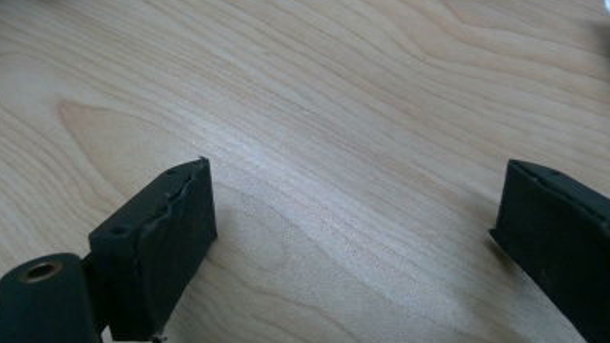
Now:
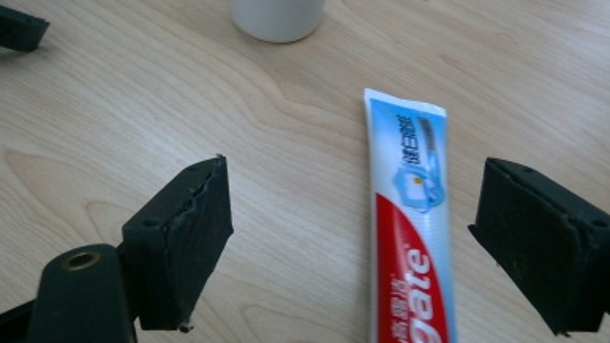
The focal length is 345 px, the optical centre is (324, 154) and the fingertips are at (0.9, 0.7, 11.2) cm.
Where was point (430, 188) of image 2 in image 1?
out of view
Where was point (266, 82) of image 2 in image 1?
[425, 1]
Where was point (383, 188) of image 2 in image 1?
out of view
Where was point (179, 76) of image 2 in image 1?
out of view
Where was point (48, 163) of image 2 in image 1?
[115, 118]
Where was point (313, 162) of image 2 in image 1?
[532, 113]
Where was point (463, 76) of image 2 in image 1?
out of view
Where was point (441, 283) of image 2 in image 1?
out of view
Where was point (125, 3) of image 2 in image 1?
out of view
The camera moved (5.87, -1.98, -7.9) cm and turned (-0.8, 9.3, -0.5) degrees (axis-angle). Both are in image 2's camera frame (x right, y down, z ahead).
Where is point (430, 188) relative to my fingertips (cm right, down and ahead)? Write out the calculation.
Same point in image 1: out of view, so can't triangulate
Estimated depth ≈ 18.2 cm
Right of the camera = (x − centre x) × depth ÷ focal length = (430 − 324) × 18.2 ÷ 345 = 5.6 cm
Down from the camera = (y − centre y) × depth ÷ focal length = (188 − 154) × 18.2 ÷ 345 = 1.8 cm
From the fingertips = (right, down, depth) − fingertips = (5.6, 1.8, 18.2) − (0.9, 0.7, 11.2) = (4.7, 1.1, 7.0) cm
Would the fingertips close on that exact spot? no
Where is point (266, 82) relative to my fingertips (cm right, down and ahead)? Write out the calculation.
Same point in image 1: (425, 1)
Lens distortion: small
Without the rotation = (425, 1) rotated by (0.8, -9.3, 0.5) degrees = (368, 1)
Shift in x = 368 − 266 = 102 px
Pixels from centre = 368 − 324 = 44 px
Depth = (focal length × move right − pixels from centre × move ahead) ÷ shift = (345 × 5.87 − 44 × (-7.9)) ÷ 102 = (2025.15 − (-347.6)) ÷ 102 = 2372.75 ÷ 102 = 23.3 cm
Right of the camera = (x − centre x) × depth ÷ focal length = (266 − 324) × 23.3 ÷ 345 = -3.9 cm
Down from the camera = (y − centre y) × depth ÷ focal length = (82 − 154) × 23.3 ÷ 345 = -4.9 cm
From the fingertips = (right, down, depth) − fingertips = (-3.9, -4.9, 23.3) − (0.9, 0.7, 11.2) = (-4.8, -5.6, 12.1) cm
Would the fingertips close on that exact spot? no
